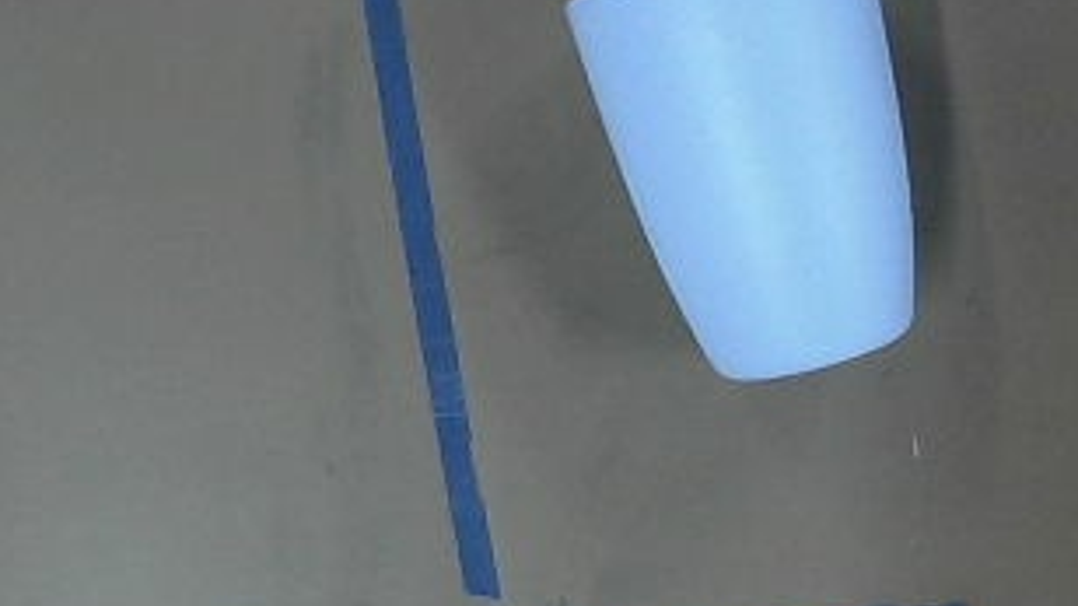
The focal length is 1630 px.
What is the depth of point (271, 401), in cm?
46.0
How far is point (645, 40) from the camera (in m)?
0.395
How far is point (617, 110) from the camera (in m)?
0.409
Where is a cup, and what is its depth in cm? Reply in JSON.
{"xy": [736, 57], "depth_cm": 39.0}
